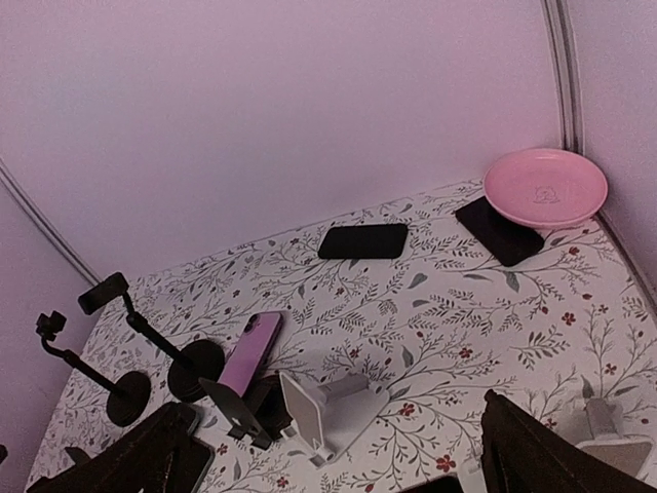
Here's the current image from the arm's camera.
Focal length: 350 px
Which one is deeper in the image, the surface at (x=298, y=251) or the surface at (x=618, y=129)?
the surface at (x=298, y=251)
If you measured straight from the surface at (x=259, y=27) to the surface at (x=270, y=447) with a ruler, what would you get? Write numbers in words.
fifty-seven centimetres
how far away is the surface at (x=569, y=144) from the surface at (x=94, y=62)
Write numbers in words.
eighty-four centimetres
